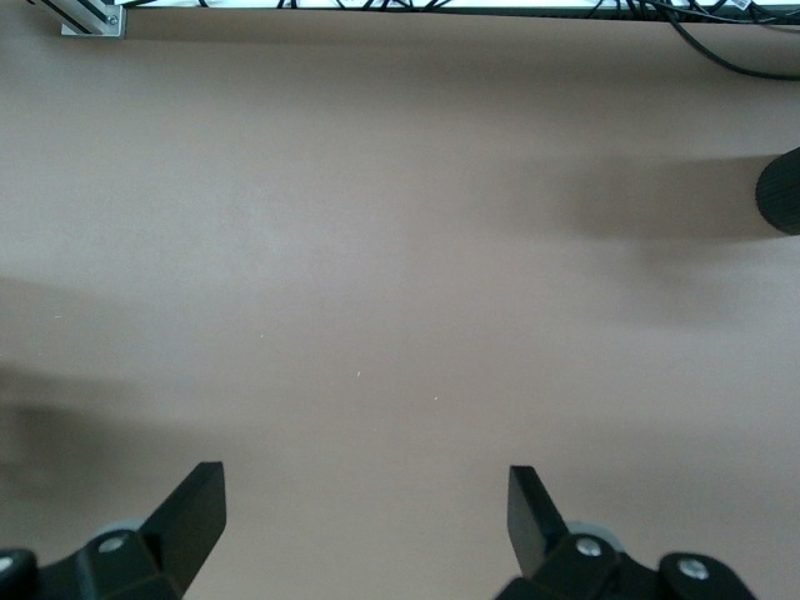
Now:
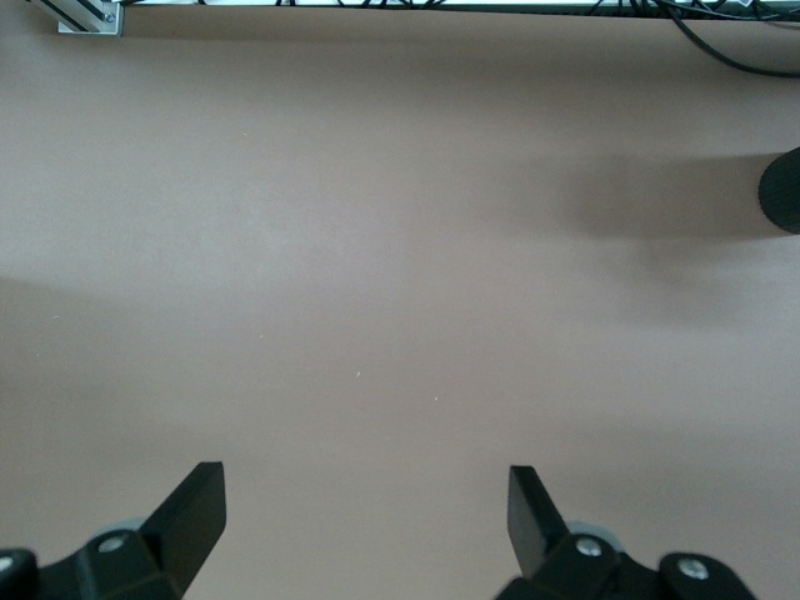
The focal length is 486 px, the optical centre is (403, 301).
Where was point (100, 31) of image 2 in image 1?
[103, 34]
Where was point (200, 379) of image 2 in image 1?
[201, 379]
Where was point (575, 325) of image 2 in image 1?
[574, 325]
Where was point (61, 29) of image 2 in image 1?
[65, 31]
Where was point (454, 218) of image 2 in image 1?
[454, 219]
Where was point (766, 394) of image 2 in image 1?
[765, 394]
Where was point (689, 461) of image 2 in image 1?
[688, 461]
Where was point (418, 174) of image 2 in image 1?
[418, 175]
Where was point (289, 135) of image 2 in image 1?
[290, 137]
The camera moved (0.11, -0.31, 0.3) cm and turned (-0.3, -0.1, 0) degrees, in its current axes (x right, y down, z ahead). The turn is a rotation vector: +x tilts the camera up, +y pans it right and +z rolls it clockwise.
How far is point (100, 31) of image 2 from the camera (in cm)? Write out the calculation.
Same point in image 1: (103, 34)
Lens distortion: small
With the camera's turn undone = (103, 34) rotated by (0.3, 0.1, 0) degrees = (103, 31)
Parallax in x = 103 - 100 = 3 px, too small to triangulate
Depth ≈ 60.9 cm
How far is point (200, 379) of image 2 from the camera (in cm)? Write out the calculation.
Same point in image 1: (201, 379)
Lens distortion: small
With the camera's turn undone = (201, 379) rotated by (0.3, 0.1, 0) degrees = (202, 376)
Parallax in y = 376 - 379 = -3 px, too small to triangulate
Depth ≈ 60.9 cm
